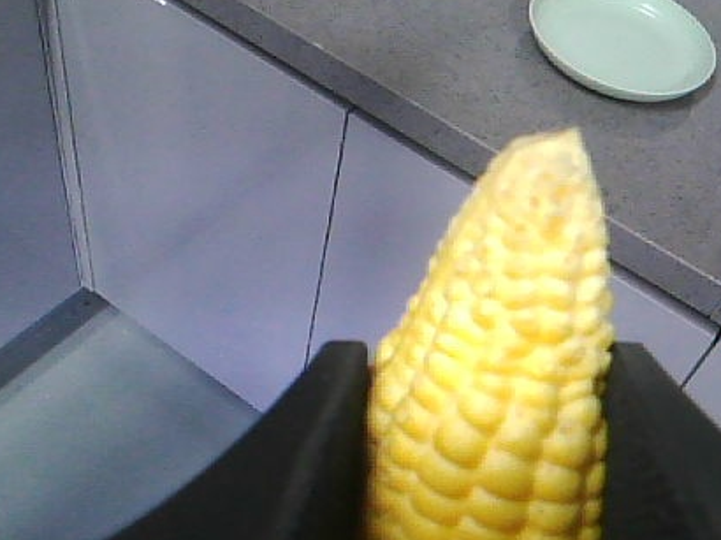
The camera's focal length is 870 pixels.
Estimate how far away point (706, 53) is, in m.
0.89
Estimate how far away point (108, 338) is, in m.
1.51
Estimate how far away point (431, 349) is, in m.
0.11
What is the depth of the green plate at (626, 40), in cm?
87.9
